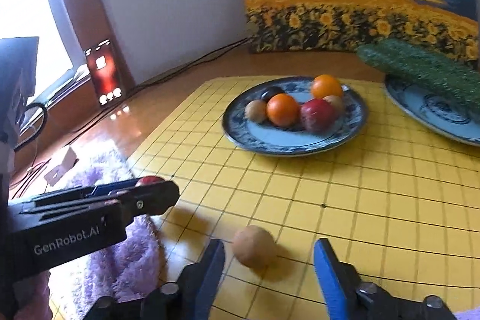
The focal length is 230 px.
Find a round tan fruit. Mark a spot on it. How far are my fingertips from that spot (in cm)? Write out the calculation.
Where the fingertips would meet: pixel (272, 248), depth ~ 12.9 cm
Round tan fruit: pixel (253, 246), depth ~ 12.5 cm
Ahead = object depth - fingertip depth = 12.5 - 12.9 = -0.4 cm
Right of the fingertips ~ -1.0 cm
Down from the fingertips ~ -0.2 cm
Total distance = sqrt(ahead**2 + right**2 + down**2) = sqrt((-0.4)**2 + (-1.0)**2 + (-0.2)**2) = 1.1 cm
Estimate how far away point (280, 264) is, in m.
0.14
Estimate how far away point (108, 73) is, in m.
0.38
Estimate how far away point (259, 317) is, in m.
0.12
